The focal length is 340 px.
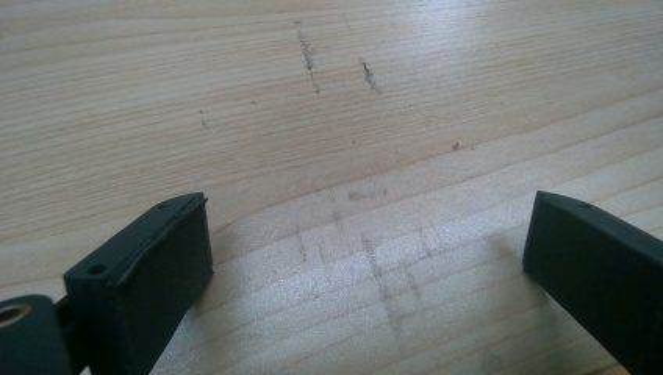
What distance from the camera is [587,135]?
12.0 centimetres

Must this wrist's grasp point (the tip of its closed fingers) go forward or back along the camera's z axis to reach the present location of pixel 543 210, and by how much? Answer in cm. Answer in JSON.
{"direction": "back", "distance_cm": 3.4}

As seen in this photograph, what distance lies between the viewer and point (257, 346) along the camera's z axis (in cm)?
9.0

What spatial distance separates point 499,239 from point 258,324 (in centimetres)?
7.5

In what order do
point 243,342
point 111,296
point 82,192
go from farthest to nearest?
point 82,192 > point 243,342 > point 111,296

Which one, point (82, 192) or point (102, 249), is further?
point (82, 192)

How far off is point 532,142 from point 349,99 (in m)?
0.067

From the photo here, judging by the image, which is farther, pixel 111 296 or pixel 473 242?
pixel 473 242

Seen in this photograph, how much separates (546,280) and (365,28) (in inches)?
4.56

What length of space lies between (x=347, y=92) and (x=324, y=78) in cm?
1.1

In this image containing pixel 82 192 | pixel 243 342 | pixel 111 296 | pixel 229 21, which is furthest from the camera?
pixel 229 21

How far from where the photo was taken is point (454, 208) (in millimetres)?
107

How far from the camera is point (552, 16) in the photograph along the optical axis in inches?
5.79

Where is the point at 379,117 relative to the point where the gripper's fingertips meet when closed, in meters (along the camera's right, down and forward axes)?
(0.007, -0.033, 0.010)

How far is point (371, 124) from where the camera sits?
122 millimetres

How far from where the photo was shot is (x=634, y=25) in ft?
0.472

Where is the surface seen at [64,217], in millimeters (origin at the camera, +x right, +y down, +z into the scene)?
(-85, 10, 106)

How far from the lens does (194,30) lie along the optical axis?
0.472ft

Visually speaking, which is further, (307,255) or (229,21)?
(229,21)

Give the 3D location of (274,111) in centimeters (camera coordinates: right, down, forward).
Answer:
(-2.1, -2.8, 12.5)

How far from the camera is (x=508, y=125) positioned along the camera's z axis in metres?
0.122

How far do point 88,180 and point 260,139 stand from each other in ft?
0.191

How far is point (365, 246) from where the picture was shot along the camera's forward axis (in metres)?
0.102

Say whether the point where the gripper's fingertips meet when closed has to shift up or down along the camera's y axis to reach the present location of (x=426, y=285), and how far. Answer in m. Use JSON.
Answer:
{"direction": "down", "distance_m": 0.020}

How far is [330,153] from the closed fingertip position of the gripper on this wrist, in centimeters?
2.2

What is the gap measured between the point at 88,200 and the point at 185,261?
0.195 ft

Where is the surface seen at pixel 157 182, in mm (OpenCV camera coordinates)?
(-58, -2, 112)
